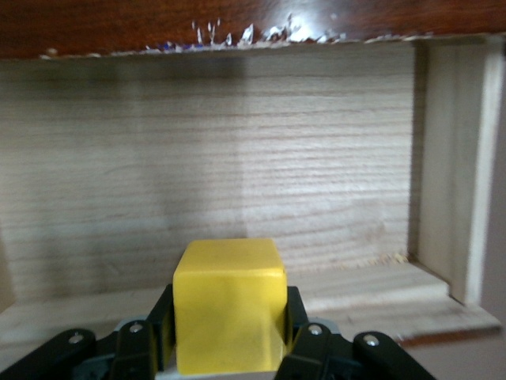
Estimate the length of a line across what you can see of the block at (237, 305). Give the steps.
Physical size ≈ 4.9 cm
Edge pixels: (174, 308), (286, 304)
Size in pixels = sqrt((286 - 174)^2 + (308 - 304)^2) = 112 px
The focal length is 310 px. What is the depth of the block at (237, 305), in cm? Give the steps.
Distance = focal length * physical size / size in pixels = 310 * 4.9 / 112 = 13.6 cm
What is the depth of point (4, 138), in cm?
19.7
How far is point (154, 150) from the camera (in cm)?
20.8
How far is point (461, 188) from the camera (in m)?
0.193
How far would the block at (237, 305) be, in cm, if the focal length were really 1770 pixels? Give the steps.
Distance = focal length * physical size / size in pixels = 1770 * 4.9 / 112 = 77.4 cm
